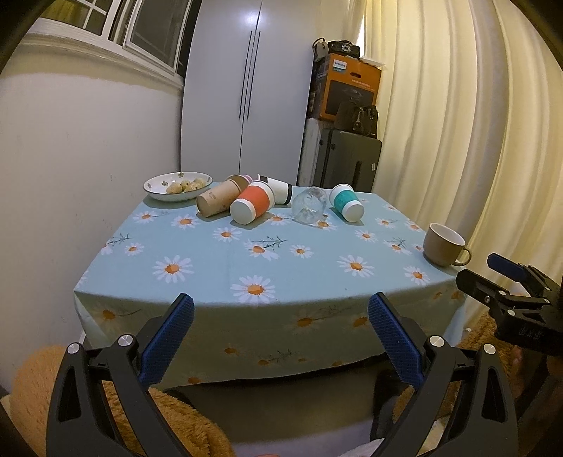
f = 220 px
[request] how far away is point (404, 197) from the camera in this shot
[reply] 122.4 cm
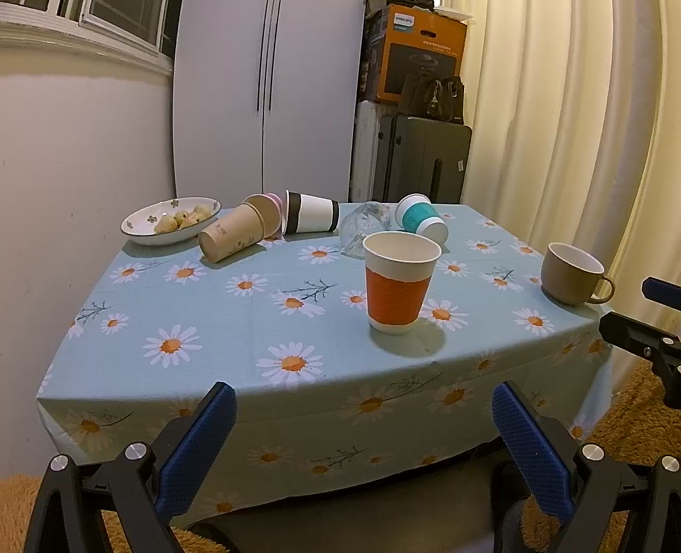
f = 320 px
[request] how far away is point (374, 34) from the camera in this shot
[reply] 131.8 cm
